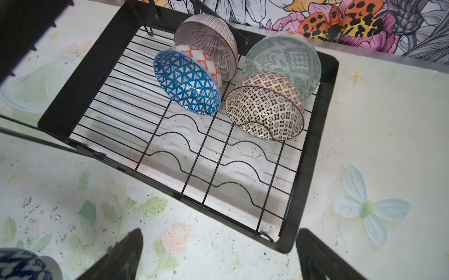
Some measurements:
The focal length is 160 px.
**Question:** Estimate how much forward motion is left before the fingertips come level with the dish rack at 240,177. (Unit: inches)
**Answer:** 6.4

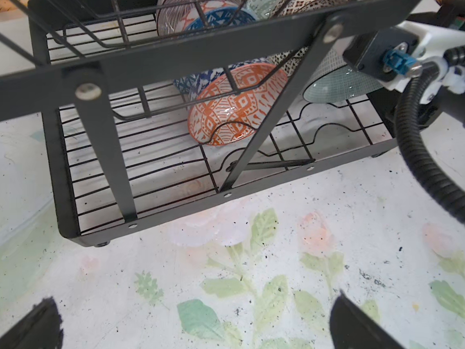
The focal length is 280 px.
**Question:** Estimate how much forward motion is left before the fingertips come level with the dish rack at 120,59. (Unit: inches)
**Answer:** 1.3

